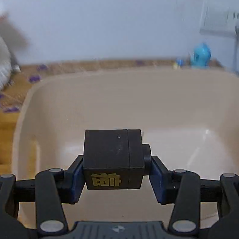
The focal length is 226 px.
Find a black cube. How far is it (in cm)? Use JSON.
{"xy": [113, 158], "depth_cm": 13.1}
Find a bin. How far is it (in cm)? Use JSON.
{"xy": [179, 102], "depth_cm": 33.1}
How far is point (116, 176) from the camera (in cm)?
13.0
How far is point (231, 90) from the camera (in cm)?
31.1
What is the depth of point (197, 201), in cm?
7.5
